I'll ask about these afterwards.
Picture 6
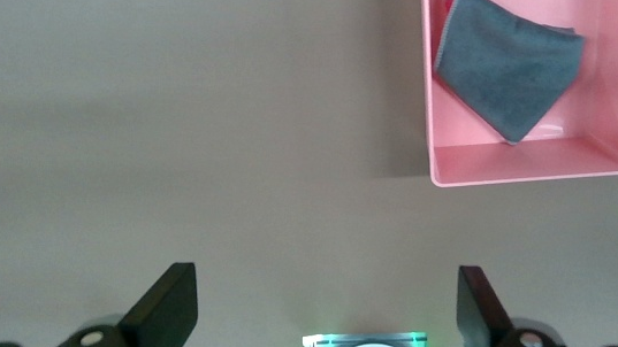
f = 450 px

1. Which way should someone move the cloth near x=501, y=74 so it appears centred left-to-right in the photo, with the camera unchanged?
Left
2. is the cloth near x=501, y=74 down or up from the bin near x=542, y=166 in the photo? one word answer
Up
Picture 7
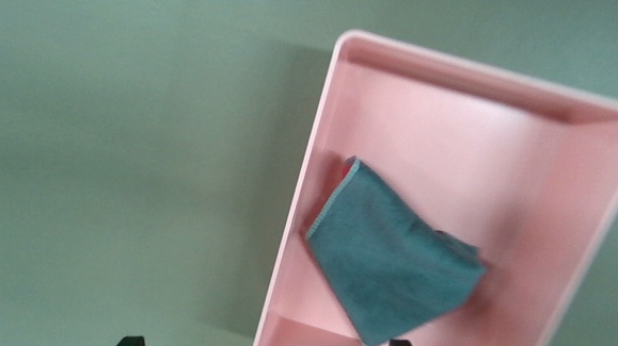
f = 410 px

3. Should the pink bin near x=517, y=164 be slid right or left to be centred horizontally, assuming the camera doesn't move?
Left
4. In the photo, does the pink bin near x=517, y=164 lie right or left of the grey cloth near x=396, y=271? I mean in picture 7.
Right
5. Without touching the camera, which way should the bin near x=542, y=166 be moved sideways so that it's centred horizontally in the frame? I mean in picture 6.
Left
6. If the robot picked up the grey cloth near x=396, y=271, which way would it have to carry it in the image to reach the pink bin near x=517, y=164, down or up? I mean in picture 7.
Up
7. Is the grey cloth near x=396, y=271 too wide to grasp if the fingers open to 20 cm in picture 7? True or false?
False
